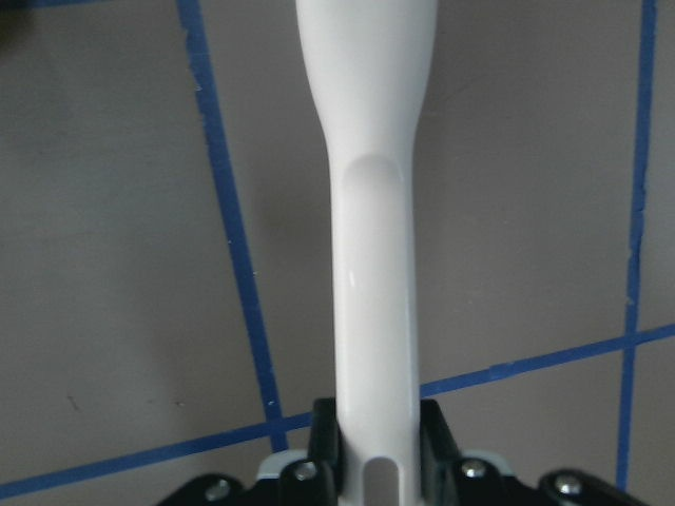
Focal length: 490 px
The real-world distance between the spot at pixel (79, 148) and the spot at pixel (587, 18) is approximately 26.5cm.
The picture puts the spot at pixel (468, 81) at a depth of 25.4cm.
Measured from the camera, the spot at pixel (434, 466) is 12.5cm away.
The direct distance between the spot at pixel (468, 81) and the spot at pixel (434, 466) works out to 19.7cm.
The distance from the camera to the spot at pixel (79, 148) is 22.6cm.
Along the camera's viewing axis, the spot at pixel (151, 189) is 23.8cm out.
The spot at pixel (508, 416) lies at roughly 32.2cm from the camera.
